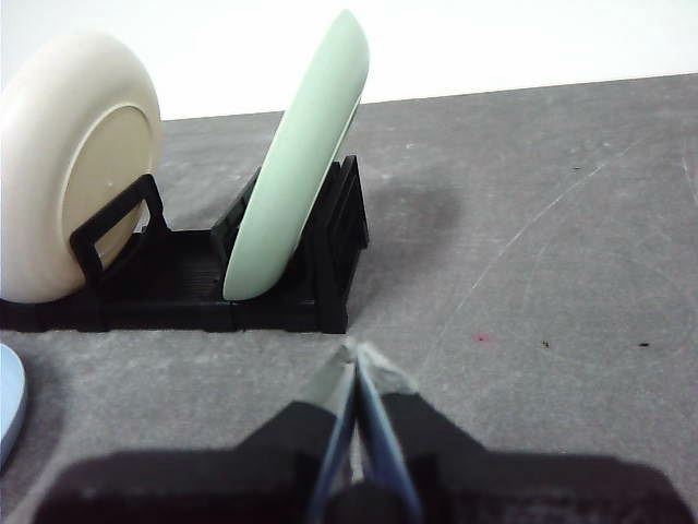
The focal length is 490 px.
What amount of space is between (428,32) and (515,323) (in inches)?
20.64

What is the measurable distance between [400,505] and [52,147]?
291mm

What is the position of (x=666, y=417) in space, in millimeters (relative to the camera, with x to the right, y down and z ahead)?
(151, 77, 241)

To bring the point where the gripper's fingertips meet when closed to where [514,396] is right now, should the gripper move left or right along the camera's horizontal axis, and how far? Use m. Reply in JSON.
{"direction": "right", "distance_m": 0.084}

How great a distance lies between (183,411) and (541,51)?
64.6 centimetres

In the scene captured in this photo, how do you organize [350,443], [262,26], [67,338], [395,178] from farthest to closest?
[262,26] > [395,178] > [67,338] > [350,443]

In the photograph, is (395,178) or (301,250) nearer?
(301,250)

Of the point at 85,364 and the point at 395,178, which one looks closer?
the point at 85,364

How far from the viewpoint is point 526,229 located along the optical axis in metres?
0.399

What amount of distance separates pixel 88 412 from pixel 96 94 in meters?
0.194

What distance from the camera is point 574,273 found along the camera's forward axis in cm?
34.3

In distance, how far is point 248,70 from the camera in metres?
0.771

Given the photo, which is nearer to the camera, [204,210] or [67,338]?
[67,338]

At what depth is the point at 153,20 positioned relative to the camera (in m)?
0.749

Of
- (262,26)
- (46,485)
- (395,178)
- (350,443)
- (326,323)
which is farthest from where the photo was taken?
(262,26)

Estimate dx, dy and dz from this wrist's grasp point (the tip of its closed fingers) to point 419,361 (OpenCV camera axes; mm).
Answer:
(37, 35, 161)

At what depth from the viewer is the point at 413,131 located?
624 millimetres

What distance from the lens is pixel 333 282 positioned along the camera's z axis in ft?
1.017

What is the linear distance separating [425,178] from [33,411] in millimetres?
382

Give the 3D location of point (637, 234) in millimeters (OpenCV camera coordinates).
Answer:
(210, -20, 371)

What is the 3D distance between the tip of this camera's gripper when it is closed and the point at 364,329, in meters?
0.194

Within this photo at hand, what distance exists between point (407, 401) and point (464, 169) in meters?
0.444

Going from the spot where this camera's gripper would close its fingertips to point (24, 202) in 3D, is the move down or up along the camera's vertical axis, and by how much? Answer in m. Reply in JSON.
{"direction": "up", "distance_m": 0.059}

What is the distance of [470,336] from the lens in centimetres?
30.7

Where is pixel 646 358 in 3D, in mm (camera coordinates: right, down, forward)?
(159, 54, 273)

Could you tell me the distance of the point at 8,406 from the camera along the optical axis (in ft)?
0.948

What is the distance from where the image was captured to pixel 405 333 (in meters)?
0.317
